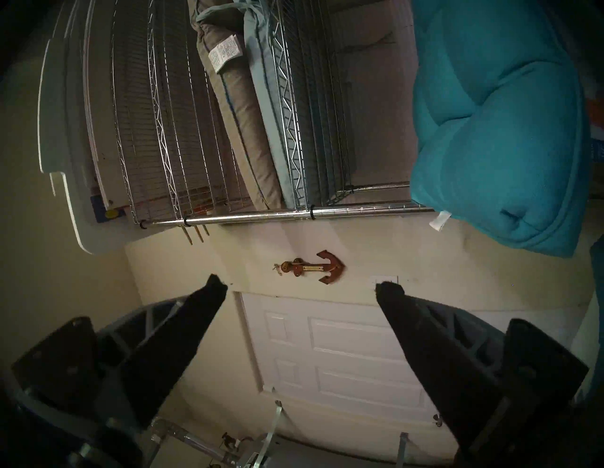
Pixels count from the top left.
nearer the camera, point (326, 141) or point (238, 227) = point (326, 141)
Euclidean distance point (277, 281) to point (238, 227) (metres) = 0.4
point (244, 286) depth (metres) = 1.3
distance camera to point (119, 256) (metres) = 1.7
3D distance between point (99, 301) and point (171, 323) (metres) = 2.2
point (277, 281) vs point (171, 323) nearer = point (171, 323)
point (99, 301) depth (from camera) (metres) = 1.5
